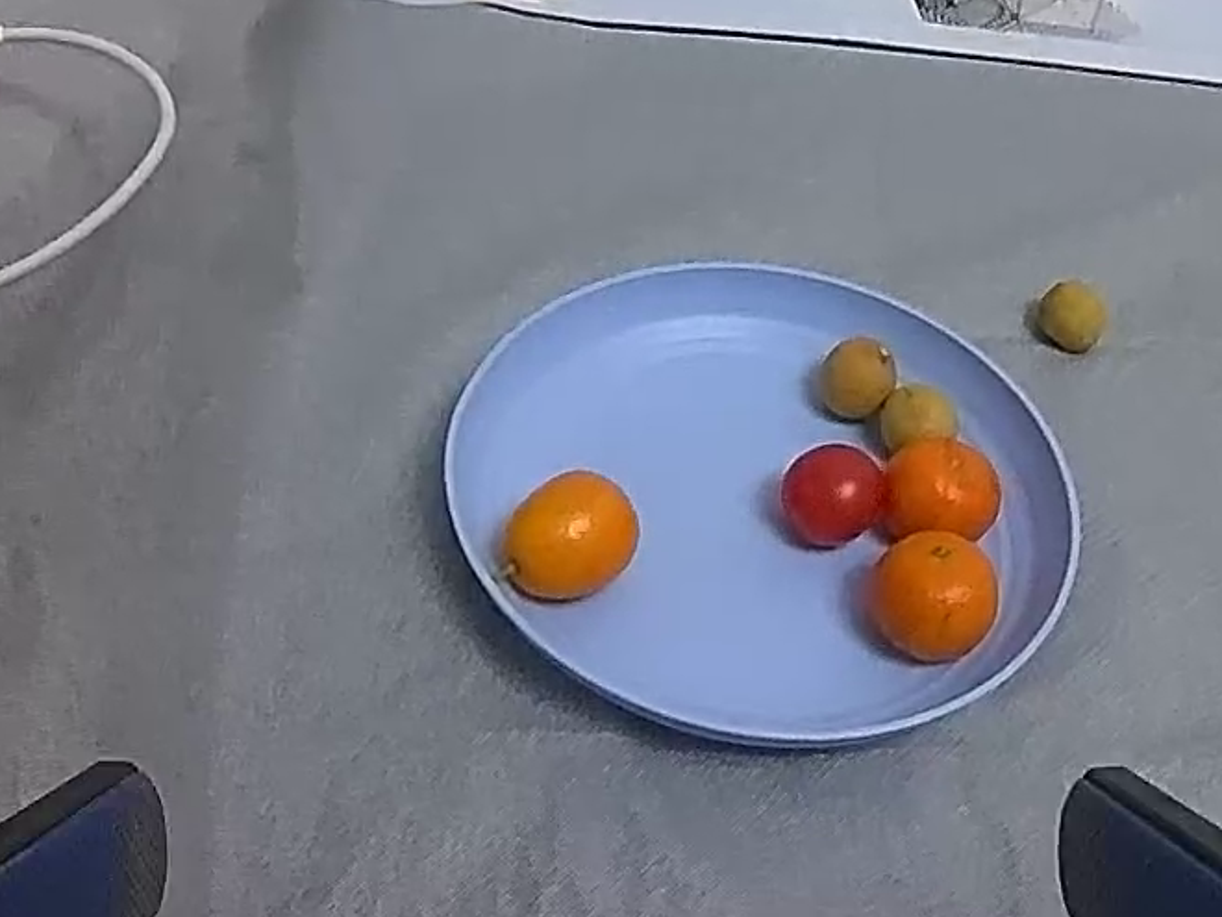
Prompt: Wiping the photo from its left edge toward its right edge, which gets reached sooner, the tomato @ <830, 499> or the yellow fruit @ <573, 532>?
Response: The yellow fruit

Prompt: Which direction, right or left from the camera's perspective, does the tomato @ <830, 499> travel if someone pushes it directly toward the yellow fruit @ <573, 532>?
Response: Left

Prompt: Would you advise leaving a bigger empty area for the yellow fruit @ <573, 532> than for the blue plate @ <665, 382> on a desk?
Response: No

